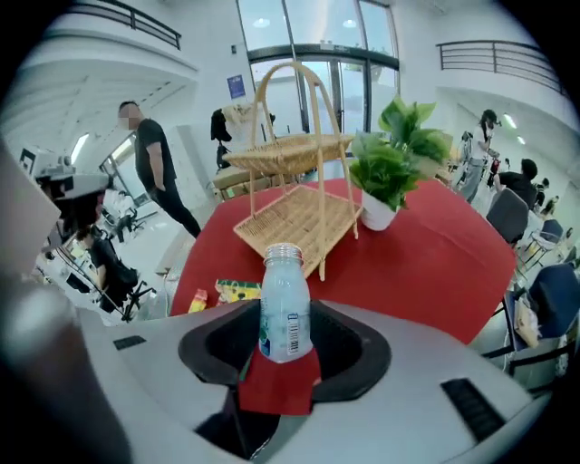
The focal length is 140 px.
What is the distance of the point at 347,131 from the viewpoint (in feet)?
8.775

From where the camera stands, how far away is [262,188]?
6.684 ft

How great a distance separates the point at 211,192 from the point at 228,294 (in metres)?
3.362

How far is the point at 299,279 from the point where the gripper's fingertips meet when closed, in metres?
0.023

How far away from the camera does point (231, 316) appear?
76 mm

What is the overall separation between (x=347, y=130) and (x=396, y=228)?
11.651 feet

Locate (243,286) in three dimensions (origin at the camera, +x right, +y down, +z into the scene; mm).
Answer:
(-87, 105, 254)

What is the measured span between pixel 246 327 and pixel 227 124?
3.003 meters

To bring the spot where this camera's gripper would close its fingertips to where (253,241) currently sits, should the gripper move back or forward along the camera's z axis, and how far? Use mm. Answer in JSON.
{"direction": "forward", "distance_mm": 201}

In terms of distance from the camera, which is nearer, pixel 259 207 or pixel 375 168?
pixel 375 168

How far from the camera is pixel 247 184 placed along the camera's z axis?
6.352 ft

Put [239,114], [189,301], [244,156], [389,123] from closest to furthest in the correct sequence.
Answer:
1. [244,156]
2. [389,123]
3. [189,301]
4. [239,114]

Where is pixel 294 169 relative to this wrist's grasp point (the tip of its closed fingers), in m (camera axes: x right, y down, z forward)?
(0.016, -0.130, 0.052)

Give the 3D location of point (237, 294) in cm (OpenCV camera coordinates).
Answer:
(-9.3, 11.5, 23.9)

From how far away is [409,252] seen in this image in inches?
10.33

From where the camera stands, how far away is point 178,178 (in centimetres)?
237.6

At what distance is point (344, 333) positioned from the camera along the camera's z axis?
0.062 m

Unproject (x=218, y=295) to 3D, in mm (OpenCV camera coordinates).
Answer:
(-149, 136, 265)

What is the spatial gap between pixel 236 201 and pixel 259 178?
154.5cm

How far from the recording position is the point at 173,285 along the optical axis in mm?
1153

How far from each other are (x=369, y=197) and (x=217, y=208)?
0.555 metres

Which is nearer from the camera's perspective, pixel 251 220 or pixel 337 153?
pixel 337 153

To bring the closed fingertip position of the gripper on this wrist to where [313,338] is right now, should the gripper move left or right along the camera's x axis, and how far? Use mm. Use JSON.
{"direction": "right", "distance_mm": 28}

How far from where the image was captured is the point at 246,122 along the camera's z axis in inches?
82.00

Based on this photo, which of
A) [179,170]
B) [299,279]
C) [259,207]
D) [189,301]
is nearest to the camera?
[299,279]

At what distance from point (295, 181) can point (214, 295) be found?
81.61 inches
